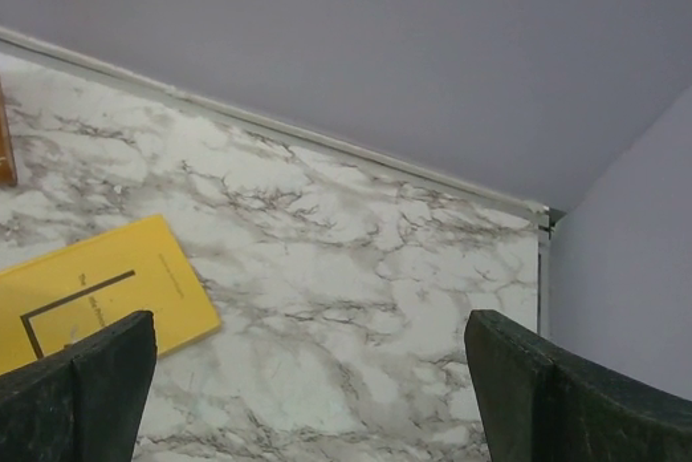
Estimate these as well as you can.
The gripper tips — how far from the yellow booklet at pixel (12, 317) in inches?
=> 17.5
